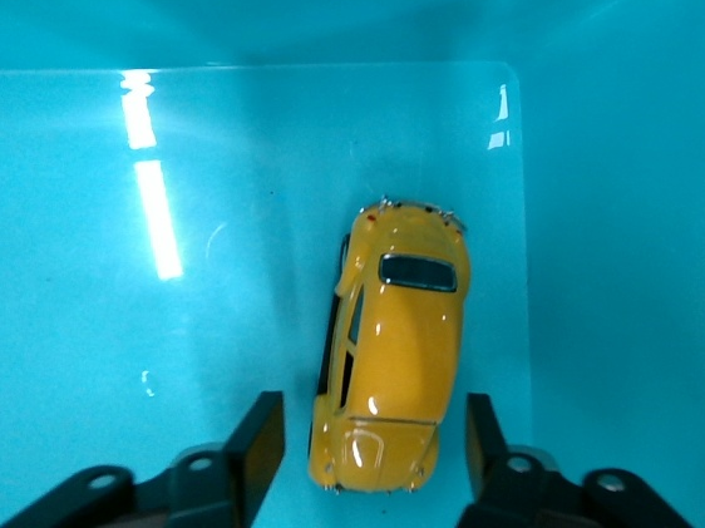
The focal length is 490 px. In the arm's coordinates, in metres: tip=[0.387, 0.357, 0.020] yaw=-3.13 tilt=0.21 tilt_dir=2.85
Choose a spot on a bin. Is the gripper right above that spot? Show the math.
Bin: at (652, 241)
Spot straight below the gripper: (374, 416)
Gap right in the image ≈ 0.074 m
Gap up in the image ≈ 0.063 m
Image right, in the arm's axes = (cos(yaw), sin(yaw)) = (cos(-3.13), sin(-3.13)) = (-1.000, -0.012)
Image up, in the arm's axes = (-sin(yaw), cos(yaw)) = (0.012, -1.000)
Move = gap right × image right + gap up × image up = 0.074 × (-1.000, -0.012) + 0.063 × (0.012, -1.000) = (-0.073, -0.064) m
Goal = tip + move = (0.387, 0.357) + (-0.073, -0.064) = (0.314, 0.293) m
Length of the move = √((-0.073)² + (-0.064)²) = 0.097 m
Lined up (within 0.02 m)? 0.097 ≥ 0.02, so no
